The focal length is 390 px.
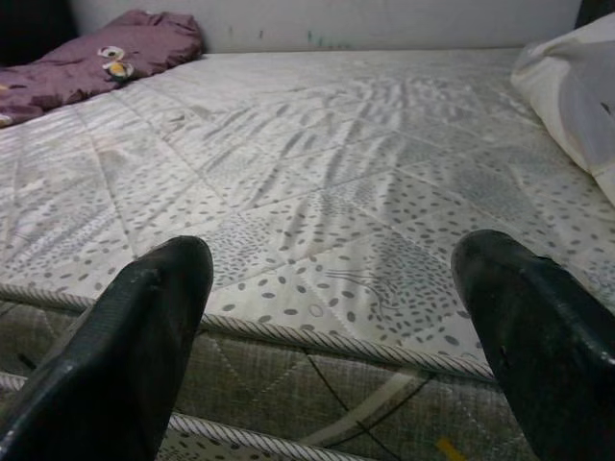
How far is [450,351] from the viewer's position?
0.731ft

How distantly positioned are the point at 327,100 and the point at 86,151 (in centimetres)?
42.2

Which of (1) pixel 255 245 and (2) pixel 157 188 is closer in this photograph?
(1) pixel 255 245

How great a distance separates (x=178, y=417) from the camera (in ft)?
0.863

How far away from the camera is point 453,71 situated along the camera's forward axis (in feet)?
3.110

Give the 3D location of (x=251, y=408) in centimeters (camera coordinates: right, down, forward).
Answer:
(-3.7, 11.3, 24.8)

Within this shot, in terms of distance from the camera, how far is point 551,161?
0.461 m

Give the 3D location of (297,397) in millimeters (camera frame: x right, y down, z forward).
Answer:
(-7, 101, 237)

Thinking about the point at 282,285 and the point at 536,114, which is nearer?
the point at 282,285

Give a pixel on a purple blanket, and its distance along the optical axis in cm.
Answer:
(97, 53), 128.1 cm

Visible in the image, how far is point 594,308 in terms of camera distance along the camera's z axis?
0.062 meters

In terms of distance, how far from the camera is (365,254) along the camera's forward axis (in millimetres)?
305

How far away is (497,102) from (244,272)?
0.609 metres

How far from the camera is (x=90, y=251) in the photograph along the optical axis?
0.330 m

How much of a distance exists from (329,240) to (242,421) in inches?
5.82

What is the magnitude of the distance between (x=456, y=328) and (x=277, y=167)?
0.977ft

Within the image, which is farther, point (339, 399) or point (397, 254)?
point (397, 254)

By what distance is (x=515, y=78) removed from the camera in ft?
2.056
